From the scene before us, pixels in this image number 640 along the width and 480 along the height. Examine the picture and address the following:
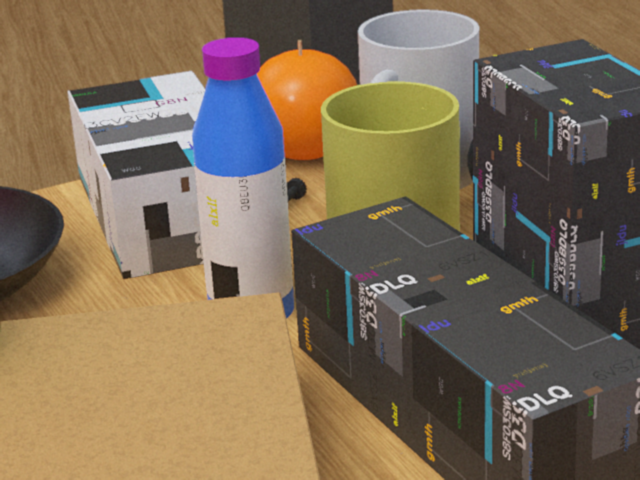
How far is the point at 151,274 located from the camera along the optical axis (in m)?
0.882

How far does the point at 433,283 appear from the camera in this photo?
0.703m

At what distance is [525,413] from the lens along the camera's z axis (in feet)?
1.972

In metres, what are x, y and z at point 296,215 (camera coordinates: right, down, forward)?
(-0.015, -0.016, 0.945)

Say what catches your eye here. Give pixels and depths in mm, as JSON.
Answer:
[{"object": "mug", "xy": [392, 154], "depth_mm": 819}, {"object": "bottle", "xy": [241, 179], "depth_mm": 774}]

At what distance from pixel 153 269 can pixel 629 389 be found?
1.159 ft

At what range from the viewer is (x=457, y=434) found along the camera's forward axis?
659 millimetres

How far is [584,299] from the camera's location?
0.688m

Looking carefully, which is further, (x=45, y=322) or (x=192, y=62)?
(x=192, y=62)

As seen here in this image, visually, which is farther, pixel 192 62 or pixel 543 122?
pixel 192 62

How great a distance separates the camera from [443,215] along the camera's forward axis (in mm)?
850

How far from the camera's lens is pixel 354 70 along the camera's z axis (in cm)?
225.1

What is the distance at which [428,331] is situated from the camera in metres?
0.662

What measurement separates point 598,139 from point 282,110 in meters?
0.364

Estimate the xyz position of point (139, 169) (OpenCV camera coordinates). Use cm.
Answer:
(-10.7, -4.2, 85.8)

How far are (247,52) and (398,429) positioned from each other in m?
0.212

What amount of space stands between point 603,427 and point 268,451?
0.144 m

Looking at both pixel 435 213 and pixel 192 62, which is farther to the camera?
pixel 192 62
